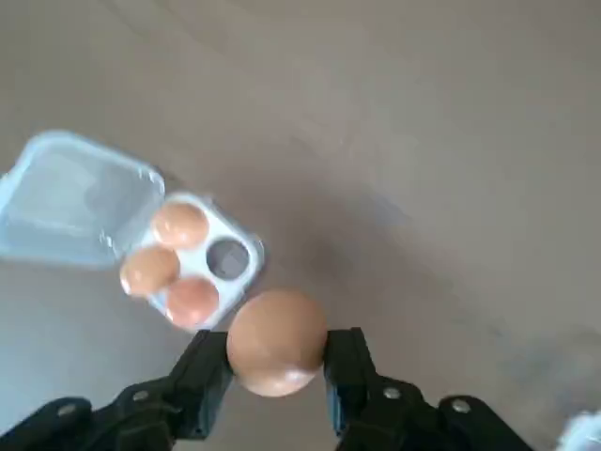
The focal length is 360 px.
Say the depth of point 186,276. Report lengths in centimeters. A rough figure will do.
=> Approximately 33 centimeters.
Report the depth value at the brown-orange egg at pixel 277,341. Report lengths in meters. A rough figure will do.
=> Approximately 0.12 meters.
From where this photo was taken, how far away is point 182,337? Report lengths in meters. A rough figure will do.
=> Approximately 0.37 meters.
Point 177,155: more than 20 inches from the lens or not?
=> No.
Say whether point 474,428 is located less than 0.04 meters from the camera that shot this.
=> No.
